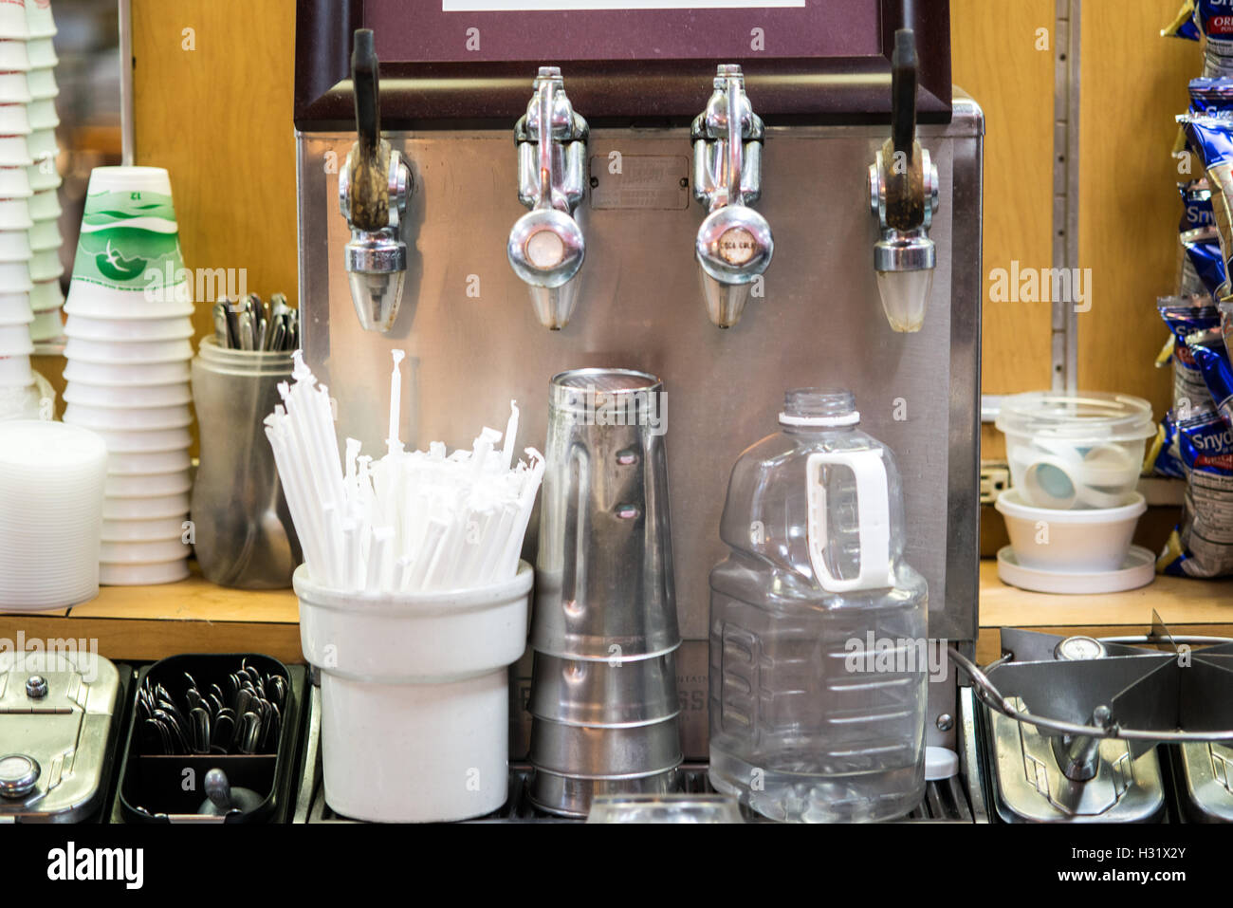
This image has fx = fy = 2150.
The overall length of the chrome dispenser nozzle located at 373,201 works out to 0.2 meters.
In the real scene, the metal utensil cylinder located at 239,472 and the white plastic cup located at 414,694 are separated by 0.3 meters, point to point.
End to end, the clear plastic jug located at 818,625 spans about 0.3 meters.
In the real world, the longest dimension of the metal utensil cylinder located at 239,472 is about 0.2 meters.
